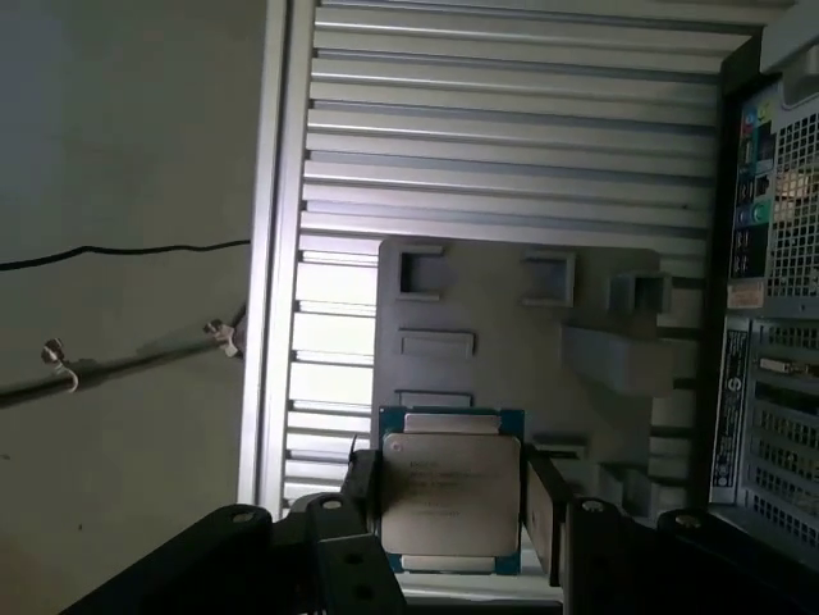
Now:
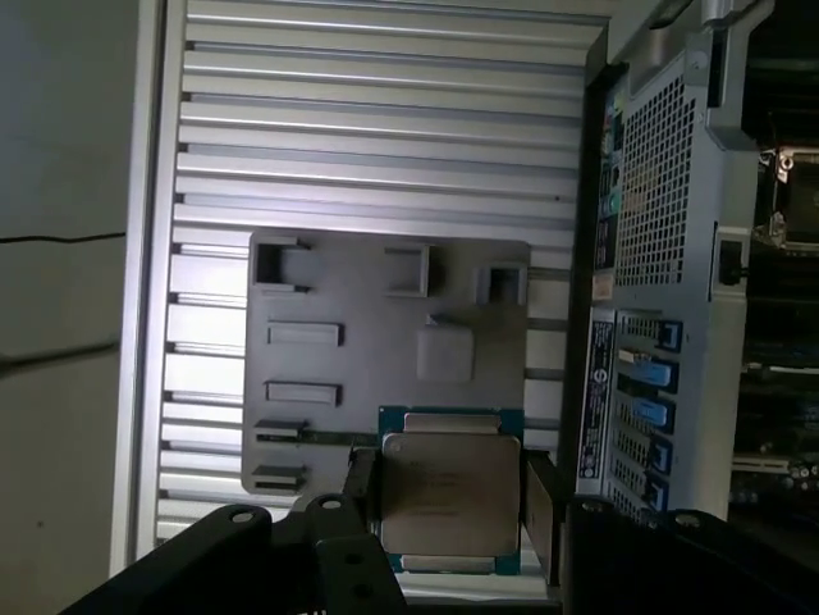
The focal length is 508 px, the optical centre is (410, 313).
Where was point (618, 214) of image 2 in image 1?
[769, 224]
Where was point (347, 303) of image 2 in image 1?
[478, 311]
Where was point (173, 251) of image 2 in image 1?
[298, 259]
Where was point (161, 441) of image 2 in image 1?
[286, 450]
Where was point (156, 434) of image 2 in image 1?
[280, 444]
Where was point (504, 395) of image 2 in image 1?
[634, 404]
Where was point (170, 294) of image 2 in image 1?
[295, 302]
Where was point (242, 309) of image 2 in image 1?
[371, 317]
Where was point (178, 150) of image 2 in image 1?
[305, 158]
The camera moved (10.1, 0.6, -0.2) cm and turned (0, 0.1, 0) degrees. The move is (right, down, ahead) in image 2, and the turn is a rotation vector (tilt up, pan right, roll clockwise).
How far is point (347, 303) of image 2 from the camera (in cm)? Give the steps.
Same point in image 1: (478, 311)
Lens distortion: small
Corrected for the turn = (478, 311) rotated by (0, -0.1, 0) degrees = (477, 311)
Parallax in x = 477 − 347 = 130 px
Pixels from centre = 477 − 410 = 67 px
Depth = (focal length × move right − pixels from centre × move ahead) / parallax = (508 × 10.1 − 67 × (-0.2)) / 130 = (5130.8 − (-13.4)) / 130 = 5144.2 / 130 = 39.6 cm
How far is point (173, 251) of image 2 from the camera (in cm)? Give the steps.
Same point in image 1: (298, 259)
Lens distortion: small
Corrected for the turn = (298, 259) rotated by (0, -0.1, 0) degrees = (297, 259)
Parallax in x = 297 − 173 = 124 px
Pixels from centre = 297 − 410 = -113 px
Depth = (focal length × move right − pixels from centre × move ahead) / parallax = (508 × 10.1 − (-113) × (-0.2)) / 124 = (5130.8 − 22.6) / 124 = 5108.2 / 124 = 41.2 cm
